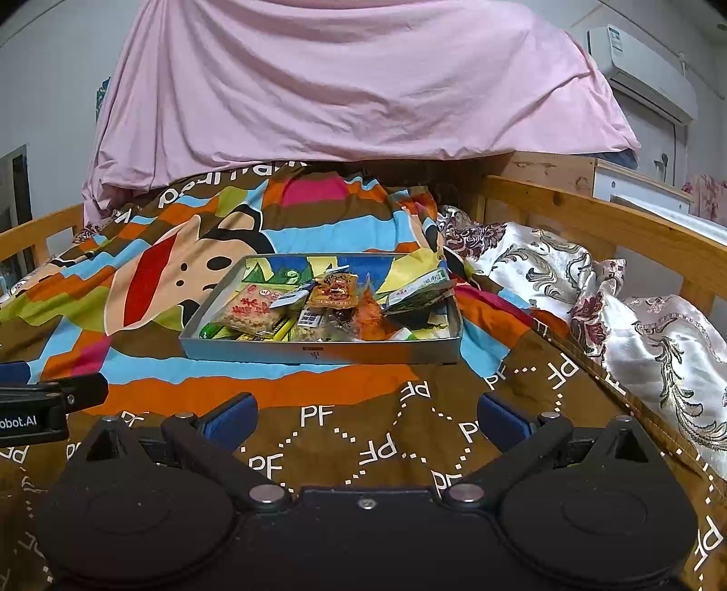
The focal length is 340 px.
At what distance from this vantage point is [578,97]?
58.3 centimetres

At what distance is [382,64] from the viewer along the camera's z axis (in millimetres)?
646

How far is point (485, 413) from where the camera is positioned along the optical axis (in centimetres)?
11.8

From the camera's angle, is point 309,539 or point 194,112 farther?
point 194,112

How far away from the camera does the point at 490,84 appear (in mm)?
626

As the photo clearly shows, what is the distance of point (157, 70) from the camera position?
721 mm

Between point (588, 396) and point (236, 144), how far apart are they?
875 mm

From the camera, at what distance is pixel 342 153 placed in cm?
72.7

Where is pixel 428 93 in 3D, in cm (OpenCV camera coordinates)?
(13.6, -49.7, 64.7)

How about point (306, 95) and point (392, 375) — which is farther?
point (306, 95)

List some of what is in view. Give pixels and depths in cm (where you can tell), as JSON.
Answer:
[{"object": "air conditioner", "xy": [636, 59]}, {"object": "floral satin quilt", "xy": [636, 328], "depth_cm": 25.3}, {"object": "cracker pack", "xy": [255, 312], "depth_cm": 42.0}, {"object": "orange packet", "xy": [334, 289], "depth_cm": 44.5}]

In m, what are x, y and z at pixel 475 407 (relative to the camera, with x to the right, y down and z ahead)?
(0.100, 0.089, 0.300)

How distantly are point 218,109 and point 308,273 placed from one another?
1.991 ft

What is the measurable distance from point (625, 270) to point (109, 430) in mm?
516

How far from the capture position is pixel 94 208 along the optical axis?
27.75 inches

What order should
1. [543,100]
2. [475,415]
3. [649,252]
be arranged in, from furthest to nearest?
[543,100], [649,252], [475,415]

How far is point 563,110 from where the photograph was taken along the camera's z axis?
59.9 cm

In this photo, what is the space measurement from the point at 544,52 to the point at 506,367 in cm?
81.4
